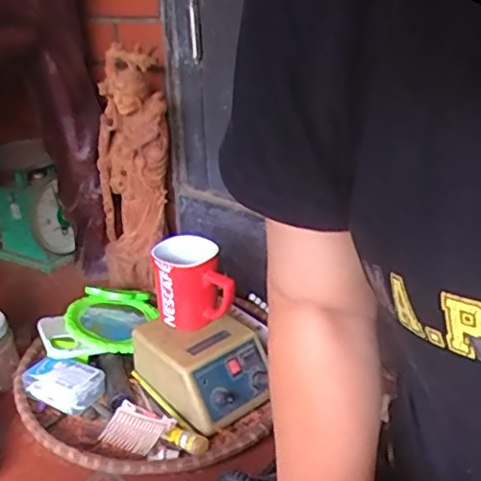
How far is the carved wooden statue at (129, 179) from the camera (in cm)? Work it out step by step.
Endpoints: (136, 46), (132, 286)
Physical span ~ 34.9 cm
Span in the image = sqrt((136 - 132)**2 + (286 - 46)**2) = 240 px
Focal length ~ 600 px
Distance = focal length * physical span / span in the image = 600 * 34.9 / 240 = 87.2 cm
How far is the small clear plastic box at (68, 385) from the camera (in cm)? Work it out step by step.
Endpoints: (28, 368), (99, 399)
Physical span ~ 9.2 cm
Span in the image = sqrt((99 - 28)**2 + (399 - 368)**2) = 77 px
Distance = focal length * physical span / span in the image = 600 * 9.2 / 77 = 71.7 cm
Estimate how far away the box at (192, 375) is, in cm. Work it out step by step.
Endpoints: (134, 368), (267, 368)
Physical span ~ 15.9 cm
Span in the image = 267 - 134 = 133 px
Distance = focal length * physical span / span in the image = 600 * 15.9 / 133 = 71.7 cm
